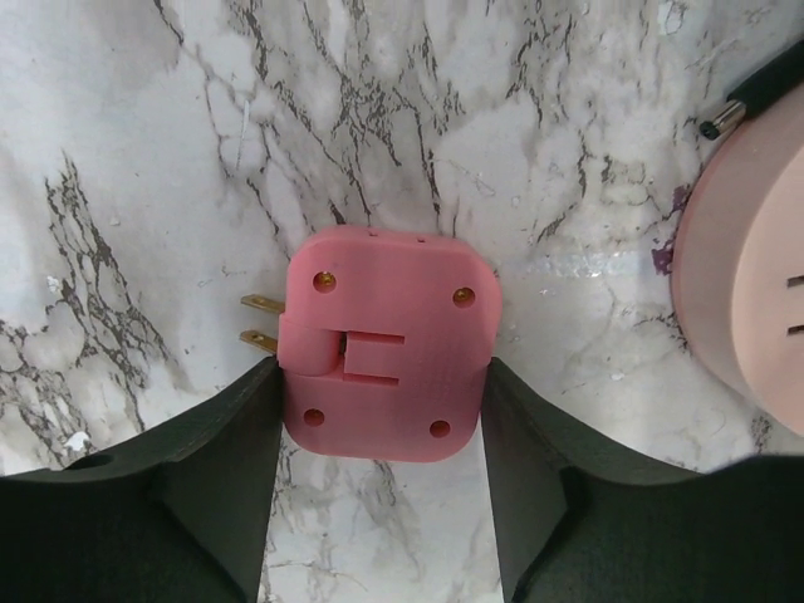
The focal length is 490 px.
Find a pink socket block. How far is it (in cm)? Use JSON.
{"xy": [411, 302], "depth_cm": 12.5}
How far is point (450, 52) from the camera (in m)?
0.125
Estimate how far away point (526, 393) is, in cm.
11.1
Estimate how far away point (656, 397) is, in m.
0.157
